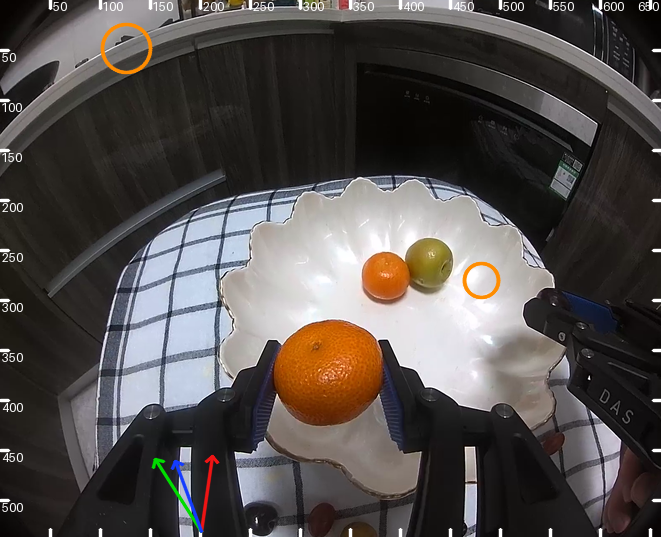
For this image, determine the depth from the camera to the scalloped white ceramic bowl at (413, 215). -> around 0.269 metres
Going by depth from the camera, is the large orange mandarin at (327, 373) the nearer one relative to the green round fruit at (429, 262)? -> yes
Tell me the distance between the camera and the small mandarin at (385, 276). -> around 0.220 metres
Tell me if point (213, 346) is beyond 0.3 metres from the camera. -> no
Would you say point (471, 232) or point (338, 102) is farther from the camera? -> point (338, 102)
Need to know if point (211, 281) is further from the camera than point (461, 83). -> no
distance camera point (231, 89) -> around 0.434 metres
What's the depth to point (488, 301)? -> around 0.224 metres
